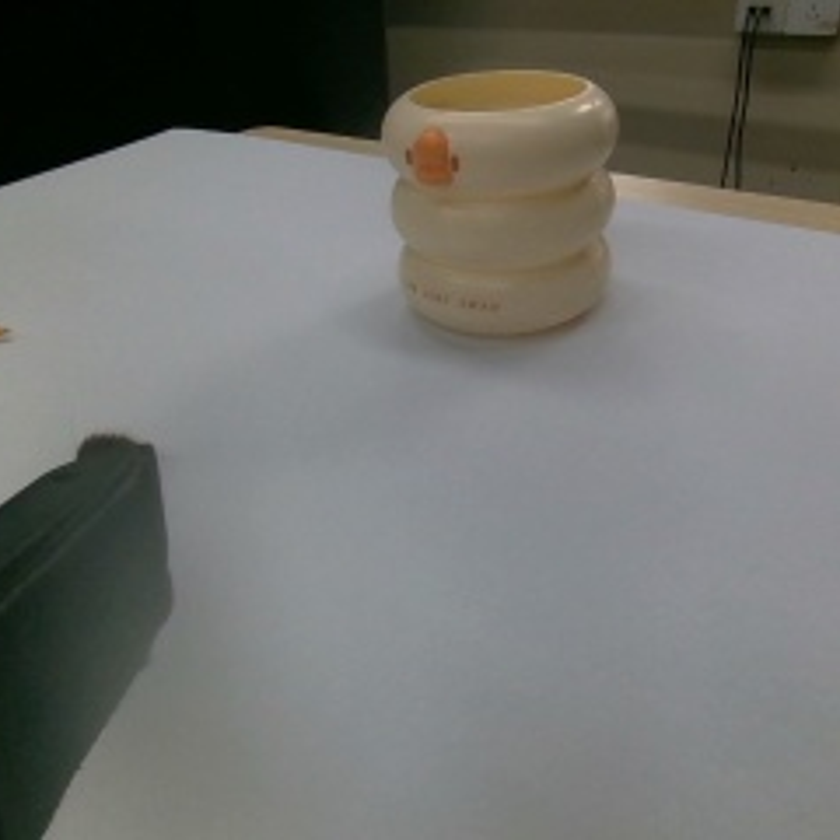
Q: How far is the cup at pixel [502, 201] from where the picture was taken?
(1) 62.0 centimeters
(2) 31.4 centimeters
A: (2) 31.4 centimeters
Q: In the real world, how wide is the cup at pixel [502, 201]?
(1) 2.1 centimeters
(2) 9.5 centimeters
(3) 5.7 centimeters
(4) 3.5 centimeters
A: (2) 9.5 centimeters
